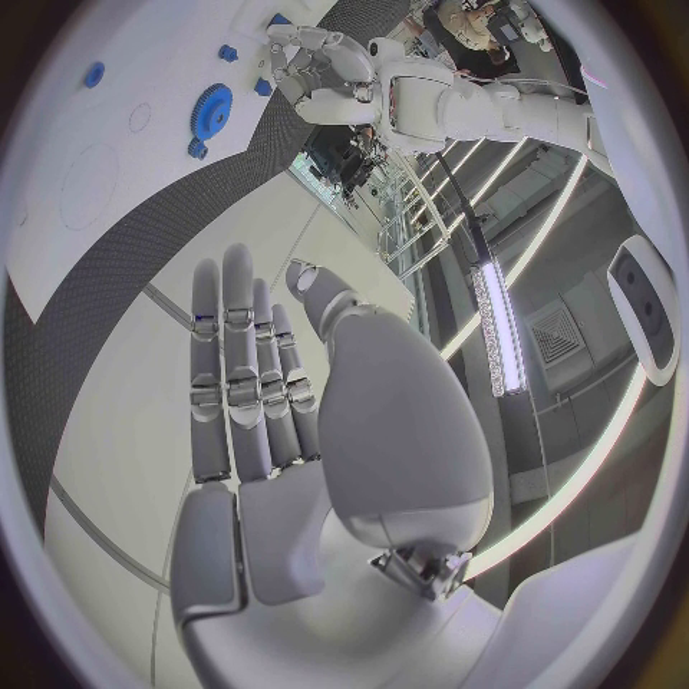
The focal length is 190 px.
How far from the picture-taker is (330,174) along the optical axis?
5.765 ft

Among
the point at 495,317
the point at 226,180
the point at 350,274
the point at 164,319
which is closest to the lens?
the point at 226,180

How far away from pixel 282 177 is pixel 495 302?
1.462 meters

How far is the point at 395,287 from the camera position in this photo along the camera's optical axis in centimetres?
171.4

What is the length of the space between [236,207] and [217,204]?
3.160 feet

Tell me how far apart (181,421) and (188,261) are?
77.7 centimetres

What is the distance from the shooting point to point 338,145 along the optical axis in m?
1.498

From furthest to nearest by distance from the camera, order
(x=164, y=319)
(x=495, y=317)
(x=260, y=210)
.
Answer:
(x=260, y=210) > (x=164, y=319) > (x=495, y=317)

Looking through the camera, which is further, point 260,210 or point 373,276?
point 373,276

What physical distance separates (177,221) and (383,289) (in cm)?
159.0

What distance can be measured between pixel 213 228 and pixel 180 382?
31.35 inches

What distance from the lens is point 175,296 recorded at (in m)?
0.925

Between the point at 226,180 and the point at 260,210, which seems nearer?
the point at 226,180

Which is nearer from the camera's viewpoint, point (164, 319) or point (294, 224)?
point (164, 319)

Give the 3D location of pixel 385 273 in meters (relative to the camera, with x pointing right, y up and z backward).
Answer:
(0.418, 0.507, -1.644)

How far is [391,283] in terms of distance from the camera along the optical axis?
1688 millimetres

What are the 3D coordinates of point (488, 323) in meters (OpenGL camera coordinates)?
(0.491, 0.056, -0.520)

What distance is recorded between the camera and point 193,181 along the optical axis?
8.53 inches

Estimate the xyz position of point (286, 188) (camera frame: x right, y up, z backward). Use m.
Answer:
(-0.383, 0.930, -1.239)

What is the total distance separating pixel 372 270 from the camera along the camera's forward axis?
1.598 meters

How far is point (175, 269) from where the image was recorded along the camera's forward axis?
91.8 centimetres

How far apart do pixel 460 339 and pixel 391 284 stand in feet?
2.378

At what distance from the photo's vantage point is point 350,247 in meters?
1.496
